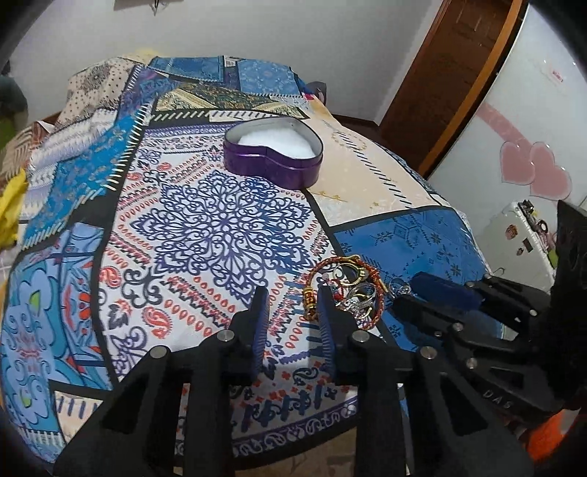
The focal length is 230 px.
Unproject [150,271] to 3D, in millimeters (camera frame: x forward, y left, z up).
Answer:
(108, 81, -20)

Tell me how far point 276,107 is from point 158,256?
0.305m

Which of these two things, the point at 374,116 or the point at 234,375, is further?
the point at 374,116

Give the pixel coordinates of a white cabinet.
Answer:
(524, 227)

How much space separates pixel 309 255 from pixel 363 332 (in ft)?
0.298

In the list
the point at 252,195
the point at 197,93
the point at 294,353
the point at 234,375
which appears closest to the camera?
the point at 234,375

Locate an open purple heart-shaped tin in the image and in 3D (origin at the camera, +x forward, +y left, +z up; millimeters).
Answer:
(274, 151), at (190, 18, 75)

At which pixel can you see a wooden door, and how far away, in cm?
[444, 73], 115.8 cm

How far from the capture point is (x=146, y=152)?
0.620 ft

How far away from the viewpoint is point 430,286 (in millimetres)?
143

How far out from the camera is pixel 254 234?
0.168 metres

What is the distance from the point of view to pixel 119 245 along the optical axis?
11.3 cm

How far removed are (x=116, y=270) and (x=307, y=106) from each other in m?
0.667

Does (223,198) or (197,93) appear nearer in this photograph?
(223,198)

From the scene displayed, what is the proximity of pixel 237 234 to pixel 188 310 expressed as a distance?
75mm

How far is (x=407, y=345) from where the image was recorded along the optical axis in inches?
4.89

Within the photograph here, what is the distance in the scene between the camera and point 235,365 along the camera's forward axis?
0.217 feet

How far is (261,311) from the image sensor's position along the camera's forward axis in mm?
97

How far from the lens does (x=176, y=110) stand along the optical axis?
0.802 feet

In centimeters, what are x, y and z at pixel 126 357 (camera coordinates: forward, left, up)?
(7.8, 8.5, -6.1)
